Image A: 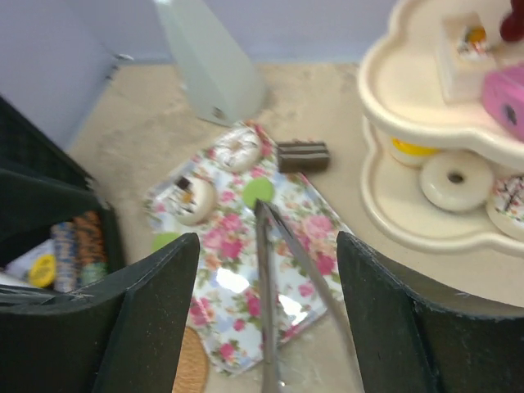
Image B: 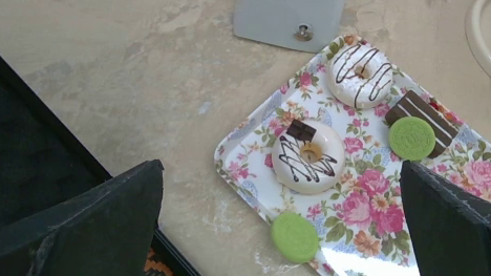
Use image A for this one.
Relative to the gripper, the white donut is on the right.
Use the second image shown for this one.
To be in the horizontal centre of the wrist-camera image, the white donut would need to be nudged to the left.
